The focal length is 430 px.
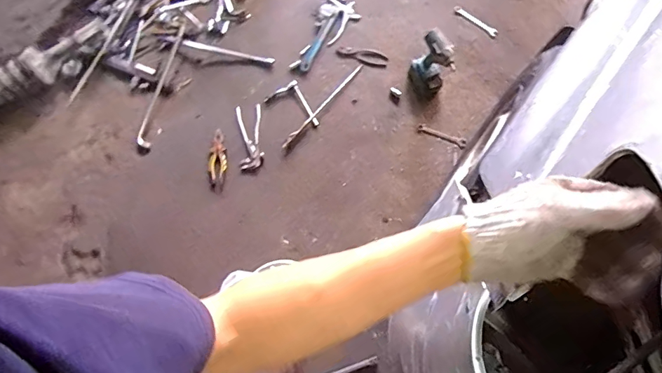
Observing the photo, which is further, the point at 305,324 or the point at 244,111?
the point at 244,111

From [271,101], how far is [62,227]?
864 mm

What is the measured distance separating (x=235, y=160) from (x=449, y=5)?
3.775 feet

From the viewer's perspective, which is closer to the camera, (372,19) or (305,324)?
(305,324)

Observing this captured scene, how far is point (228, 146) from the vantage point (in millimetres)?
1588

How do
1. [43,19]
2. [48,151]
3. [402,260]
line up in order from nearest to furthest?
[402,260]
[48,151]
[43,19]

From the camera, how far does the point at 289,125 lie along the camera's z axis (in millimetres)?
1622

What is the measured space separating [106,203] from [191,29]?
2.643 ft

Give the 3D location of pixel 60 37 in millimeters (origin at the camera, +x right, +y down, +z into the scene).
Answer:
(-1050, -579, 1685)

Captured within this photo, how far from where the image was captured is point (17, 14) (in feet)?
5.830

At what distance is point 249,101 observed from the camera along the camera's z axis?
1658 mm

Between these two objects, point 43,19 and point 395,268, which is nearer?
point 395,268

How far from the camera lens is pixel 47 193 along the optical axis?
62.28 inches

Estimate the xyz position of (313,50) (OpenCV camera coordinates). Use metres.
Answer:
(-0.069, -0.546, 1.745)

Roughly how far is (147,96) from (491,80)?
138.6cm

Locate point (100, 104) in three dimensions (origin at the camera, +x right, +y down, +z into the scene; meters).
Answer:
(-0.877, -0.314, 1.651)

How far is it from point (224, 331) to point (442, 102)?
1467 mm

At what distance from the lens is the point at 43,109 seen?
164.6 centimetres

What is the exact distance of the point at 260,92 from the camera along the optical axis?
1.661 metres

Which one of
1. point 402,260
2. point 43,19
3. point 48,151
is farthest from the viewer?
point 43,19

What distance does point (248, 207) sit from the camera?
1.588m

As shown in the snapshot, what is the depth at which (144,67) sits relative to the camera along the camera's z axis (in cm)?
176.3

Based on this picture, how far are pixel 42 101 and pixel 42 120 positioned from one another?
0.080m
